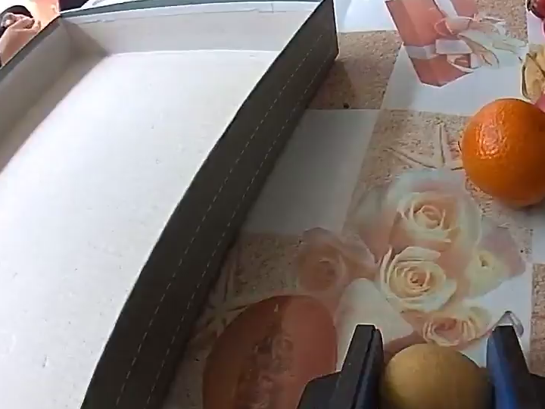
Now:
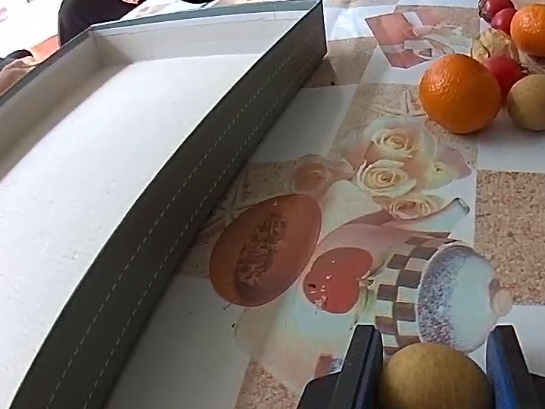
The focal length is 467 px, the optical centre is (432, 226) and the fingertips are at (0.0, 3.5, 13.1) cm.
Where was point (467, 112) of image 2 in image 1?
[525, 186]
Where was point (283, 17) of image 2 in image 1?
[283, 8]
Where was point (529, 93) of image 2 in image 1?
out of view
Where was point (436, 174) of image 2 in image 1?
[481, 271]
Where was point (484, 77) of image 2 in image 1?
out of view
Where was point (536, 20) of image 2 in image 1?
out of view
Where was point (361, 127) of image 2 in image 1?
[383, 187]
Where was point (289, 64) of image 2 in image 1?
[293, 82]
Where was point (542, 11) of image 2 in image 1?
out of view
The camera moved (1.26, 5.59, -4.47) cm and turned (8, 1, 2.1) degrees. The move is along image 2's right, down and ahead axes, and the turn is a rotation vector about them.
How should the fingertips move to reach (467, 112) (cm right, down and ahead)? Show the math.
In image 1: (525, 186)
Lens distortion: small
With the camera's turn undone = (525, 186) rotated by (-8, -1, -2.1) degrees = (516, 248)
Shift in y = 248 - 112 = 136 px
Pixels from centre = 248 - 226 = 22 px
Depth = (focal length * move down - pixels from centre * move ahead) / shift = (467 * 5.59 - 22 * (-4.47)) / 136 = (2610.53 - (-98.34)) / 136 = 2708.87 / 136 = 19.9 cm
Right of the camera = (x - centre x) * depth / focal length = (467 - 432) * 19.9 / 467 = 1.5 cm
Down from the camera = (y - centre y) * depth / focal length = (112 - 226) * 19.9 / 467 = -4.9 cm
From the fingertips = (right, down, depth) - fingertips = (1.5, -4.9, 19.9) - (0.0, 3.5, 13.1) = (1.5, -8.4, 6.8) cm
Between the fingers? no
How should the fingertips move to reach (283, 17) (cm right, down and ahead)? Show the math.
In image 1: (283, 8)
Lens distortion: too large to triangulate
Depth ~ 25.6 cm
Right of the camera ~ -9.2 cm
Down from the camera ~ -12.9 cm
From the fingertips = (right, down, depth) - fingertips = (-9.2, -12.9, 25.6) - (0.0, 3.5, 13.1) = (-9.2, -16.4, 12.5) cm
Between the fingers? no
